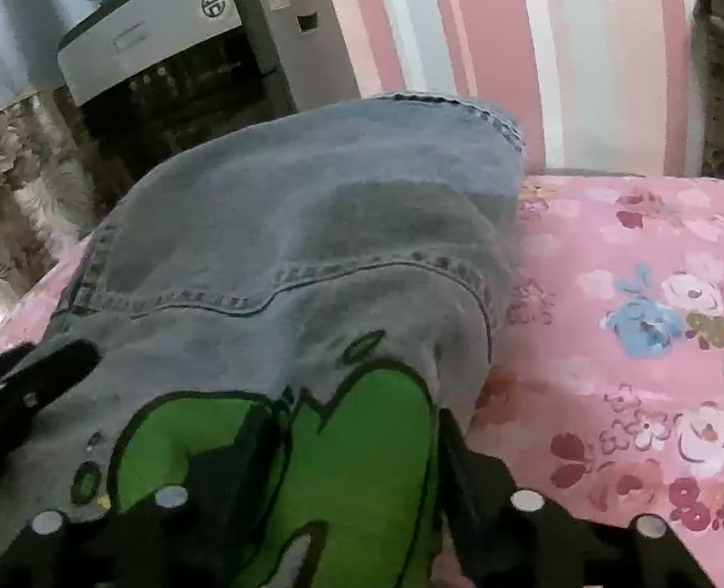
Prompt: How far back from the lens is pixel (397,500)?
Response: 88 mm

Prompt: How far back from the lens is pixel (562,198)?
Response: 275 mm

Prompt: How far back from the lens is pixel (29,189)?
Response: 558 mm

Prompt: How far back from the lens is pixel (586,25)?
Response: 540 mm

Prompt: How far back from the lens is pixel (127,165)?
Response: 631 mm

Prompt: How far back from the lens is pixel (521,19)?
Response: 575 mm

